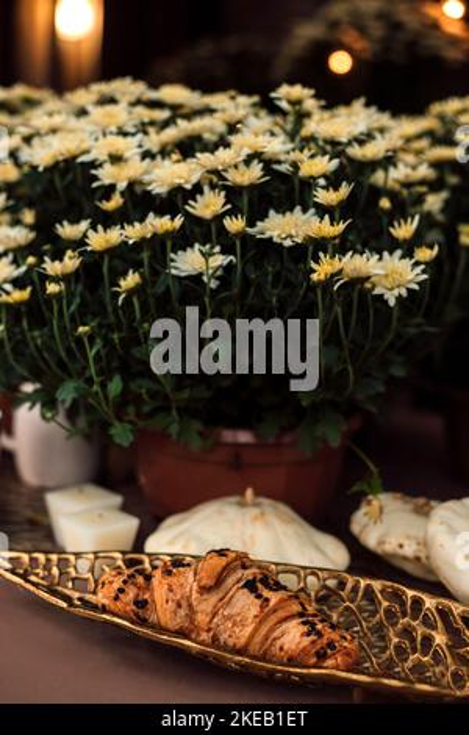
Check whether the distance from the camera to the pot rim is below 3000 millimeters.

Yep.

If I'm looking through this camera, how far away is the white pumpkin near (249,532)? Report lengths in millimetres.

It's about 1088 millimeters away.

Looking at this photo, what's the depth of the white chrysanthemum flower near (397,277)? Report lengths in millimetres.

Roughly 1067 millimeters.

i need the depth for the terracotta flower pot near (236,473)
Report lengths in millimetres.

About 1180 millimeters from the camera.

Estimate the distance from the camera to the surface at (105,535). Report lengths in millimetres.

It's roughly 1129 millimeters from the lens.

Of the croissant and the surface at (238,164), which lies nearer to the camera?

Should be the croissant.

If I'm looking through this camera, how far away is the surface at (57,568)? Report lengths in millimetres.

1061 millimeters, roughly.

